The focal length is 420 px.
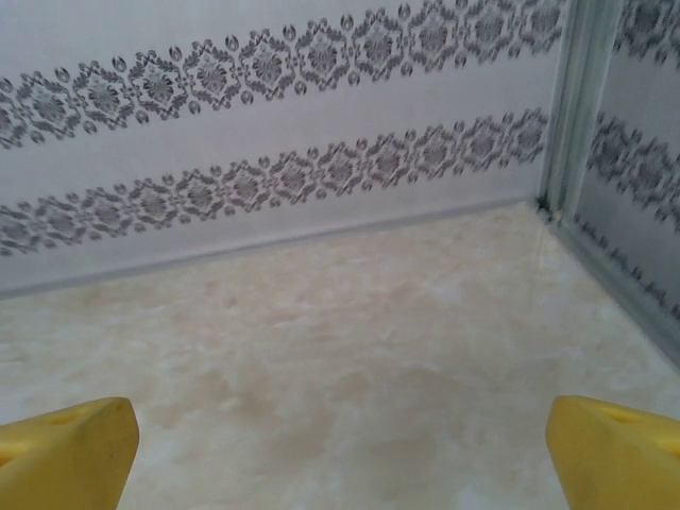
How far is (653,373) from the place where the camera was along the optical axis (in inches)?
12.70

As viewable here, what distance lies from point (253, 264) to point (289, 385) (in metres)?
0.191

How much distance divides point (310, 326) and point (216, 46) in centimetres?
30.2

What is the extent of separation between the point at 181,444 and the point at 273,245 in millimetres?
270

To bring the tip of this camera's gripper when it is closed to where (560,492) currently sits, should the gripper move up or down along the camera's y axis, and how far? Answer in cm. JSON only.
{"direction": "down", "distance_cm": 11.5}

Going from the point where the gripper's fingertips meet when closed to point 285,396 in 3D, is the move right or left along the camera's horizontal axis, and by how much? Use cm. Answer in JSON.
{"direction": "left", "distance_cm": 4.7}

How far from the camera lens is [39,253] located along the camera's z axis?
1.774ft

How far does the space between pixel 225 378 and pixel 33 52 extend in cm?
37.5

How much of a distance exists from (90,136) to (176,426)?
1.094ft

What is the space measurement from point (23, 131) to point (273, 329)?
35.3cm

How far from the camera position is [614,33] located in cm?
42.0

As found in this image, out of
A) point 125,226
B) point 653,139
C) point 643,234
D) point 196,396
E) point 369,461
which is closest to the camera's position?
point 369,461

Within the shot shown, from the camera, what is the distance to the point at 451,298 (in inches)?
16.48

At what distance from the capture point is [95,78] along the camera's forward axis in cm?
43.1

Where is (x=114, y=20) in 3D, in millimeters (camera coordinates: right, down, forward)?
(-221, -233, 404)

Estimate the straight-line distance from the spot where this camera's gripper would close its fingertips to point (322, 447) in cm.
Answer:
24.6

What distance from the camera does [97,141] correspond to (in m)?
0.469

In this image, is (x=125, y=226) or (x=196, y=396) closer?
(x=196, y=396)

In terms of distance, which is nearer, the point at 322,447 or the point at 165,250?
the point at 322,447

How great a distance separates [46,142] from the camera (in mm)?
463

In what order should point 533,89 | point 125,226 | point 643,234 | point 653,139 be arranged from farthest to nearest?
point 125,226 → point 533,89 → point 643,234 → point 653,139

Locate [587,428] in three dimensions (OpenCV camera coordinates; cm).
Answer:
(4.7, 3.2, 7.9)

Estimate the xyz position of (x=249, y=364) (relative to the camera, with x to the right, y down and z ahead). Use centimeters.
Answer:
(-8.4, 9.8, 38.7)

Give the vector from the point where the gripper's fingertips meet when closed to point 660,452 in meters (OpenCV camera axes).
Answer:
(0.050, -0.005, -0.028)

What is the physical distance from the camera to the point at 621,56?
1.376 feet

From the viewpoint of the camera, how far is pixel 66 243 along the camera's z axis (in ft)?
1.764

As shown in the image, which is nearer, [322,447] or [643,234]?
[322,447]
